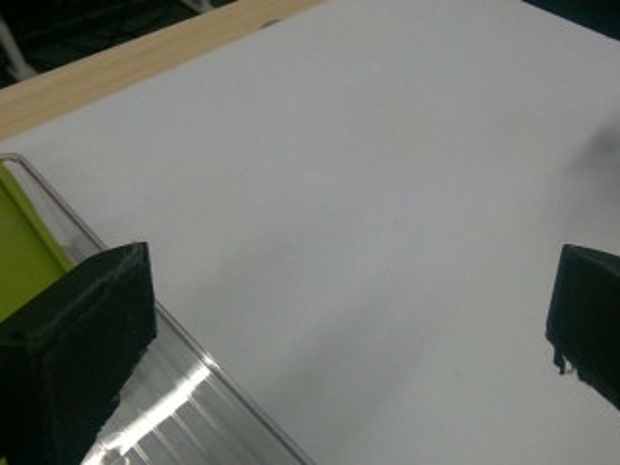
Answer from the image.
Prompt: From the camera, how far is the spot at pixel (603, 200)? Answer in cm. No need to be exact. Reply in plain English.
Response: The spot at pixel (603, 200) appears at a camera distance of 31 centimetres.

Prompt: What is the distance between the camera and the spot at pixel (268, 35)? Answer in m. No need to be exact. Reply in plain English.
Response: In this image, the depth of the spot at pixel (268, 35) is roughly 0.41 metres.

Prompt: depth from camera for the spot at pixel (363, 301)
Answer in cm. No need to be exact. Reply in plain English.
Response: From where the picture was taken, the spot at pixel (363, 301) is about 25 centimetres away.

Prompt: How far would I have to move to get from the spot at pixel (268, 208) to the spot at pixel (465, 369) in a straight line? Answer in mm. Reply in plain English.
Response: The spot at pixel (268, 208) and the spot at pixel (465, 369) sit about 156 millimetres from each other.

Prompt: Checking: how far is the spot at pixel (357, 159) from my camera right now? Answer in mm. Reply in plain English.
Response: From the lens, the spot at pixel (357, 159) is about 319 millimetres away.

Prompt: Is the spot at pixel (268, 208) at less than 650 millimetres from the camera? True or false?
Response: True

